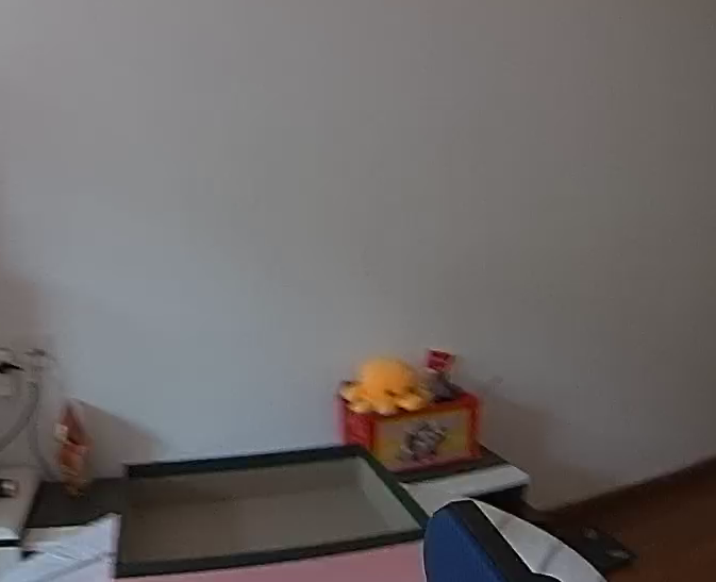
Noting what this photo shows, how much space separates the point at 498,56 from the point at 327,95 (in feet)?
1.902

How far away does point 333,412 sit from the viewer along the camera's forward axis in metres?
1.764

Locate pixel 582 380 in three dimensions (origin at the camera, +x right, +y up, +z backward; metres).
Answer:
(0.751, -0.274, -2.055)

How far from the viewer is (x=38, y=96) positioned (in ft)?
4.733

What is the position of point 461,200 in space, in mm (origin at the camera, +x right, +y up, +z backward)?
(302, 252, -1852)

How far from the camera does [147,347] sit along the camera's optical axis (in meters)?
1.578

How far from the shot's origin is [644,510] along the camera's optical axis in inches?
83.81

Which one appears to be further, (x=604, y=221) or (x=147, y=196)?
(x=604, y=221)

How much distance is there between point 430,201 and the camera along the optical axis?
1.818 meters

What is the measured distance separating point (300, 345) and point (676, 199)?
147.5cm

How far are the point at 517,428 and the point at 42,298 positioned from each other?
4.708 feet

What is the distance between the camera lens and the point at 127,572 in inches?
18.58

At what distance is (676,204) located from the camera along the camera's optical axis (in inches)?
85.19

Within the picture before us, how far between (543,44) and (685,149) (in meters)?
0.709

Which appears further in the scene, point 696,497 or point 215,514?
point 696,497

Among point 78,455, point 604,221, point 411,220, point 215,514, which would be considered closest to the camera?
point 215,514

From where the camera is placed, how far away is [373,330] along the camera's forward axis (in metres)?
1.784

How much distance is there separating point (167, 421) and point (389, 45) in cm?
118.9

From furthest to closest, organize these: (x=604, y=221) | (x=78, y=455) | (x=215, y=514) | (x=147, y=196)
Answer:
(x=604, y=221)
(x=147, y=196)
(x=78, y=455)
(x=215, y=514)

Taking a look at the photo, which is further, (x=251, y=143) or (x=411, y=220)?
(x=411, y=220)

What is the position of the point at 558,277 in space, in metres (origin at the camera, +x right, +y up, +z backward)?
(0.633, 0.046, -1.988)

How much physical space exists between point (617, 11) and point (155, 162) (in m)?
1.676

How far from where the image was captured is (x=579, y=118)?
1993 millimetres
